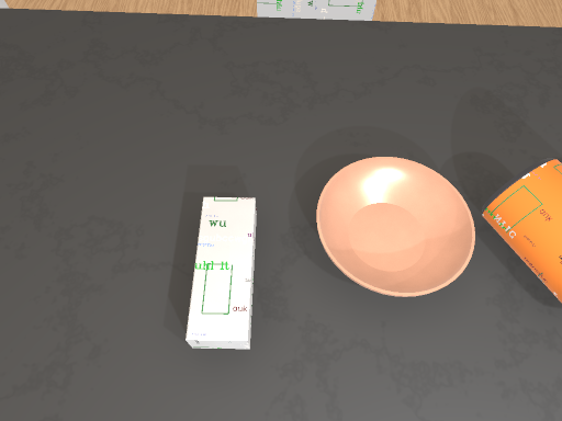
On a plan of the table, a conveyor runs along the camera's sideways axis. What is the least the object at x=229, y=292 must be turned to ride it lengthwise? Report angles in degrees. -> 89°.
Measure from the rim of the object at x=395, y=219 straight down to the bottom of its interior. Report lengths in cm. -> 3 cm.
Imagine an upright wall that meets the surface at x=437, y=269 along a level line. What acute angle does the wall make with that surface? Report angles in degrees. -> 51°.
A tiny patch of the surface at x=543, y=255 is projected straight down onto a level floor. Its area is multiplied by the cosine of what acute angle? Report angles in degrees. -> 78°.
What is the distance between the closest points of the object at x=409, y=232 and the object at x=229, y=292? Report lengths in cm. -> 5 cm.
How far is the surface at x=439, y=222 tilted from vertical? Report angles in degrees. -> 54°.
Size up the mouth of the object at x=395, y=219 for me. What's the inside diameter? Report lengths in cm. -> 13 cm.
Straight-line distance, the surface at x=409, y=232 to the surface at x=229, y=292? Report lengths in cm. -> 17 cm.
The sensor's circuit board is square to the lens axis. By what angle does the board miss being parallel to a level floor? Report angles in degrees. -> 30°.
